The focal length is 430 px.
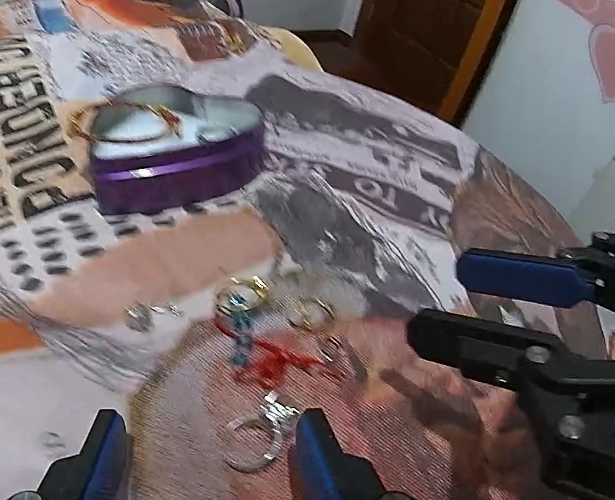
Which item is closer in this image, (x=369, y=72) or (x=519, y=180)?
(x=519, y=180)

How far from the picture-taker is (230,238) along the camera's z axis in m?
0.20

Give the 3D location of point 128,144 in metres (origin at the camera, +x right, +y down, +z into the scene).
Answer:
(-0.086, -0.055, 0.199)

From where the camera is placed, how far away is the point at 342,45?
218.5 cm

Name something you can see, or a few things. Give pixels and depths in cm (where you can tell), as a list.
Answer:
- purple heart-shaped tin [177,151]: 19.5 cm
- red trinket [272,362]: 16.3 cm
- silver ring [259,432]

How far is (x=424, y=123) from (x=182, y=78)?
203mm

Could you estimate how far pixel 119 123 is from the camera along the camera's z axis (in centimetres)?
22.7

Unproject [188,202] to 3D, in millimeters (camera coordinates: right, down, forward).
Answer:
(-60, -25, 214)

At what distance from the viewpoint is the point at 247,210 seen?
21.6 centimetres

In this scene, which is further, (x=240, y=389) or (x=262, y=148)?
(x=262, y=148)

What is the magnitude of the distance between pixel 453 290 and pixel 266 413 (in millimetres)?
118

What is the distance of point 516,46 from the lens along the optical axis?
3.331 feet

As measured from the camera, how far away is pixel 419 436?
5.86 inches

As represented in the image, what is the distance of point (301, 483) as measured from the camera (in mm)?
127

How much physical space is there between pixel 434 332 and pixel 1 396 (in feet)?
0.47

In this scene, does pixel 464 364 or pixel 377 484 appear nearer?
pixel 377 484

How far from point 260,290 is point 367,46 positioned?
7.313ft

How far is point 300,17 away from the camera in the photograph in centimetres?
193.8
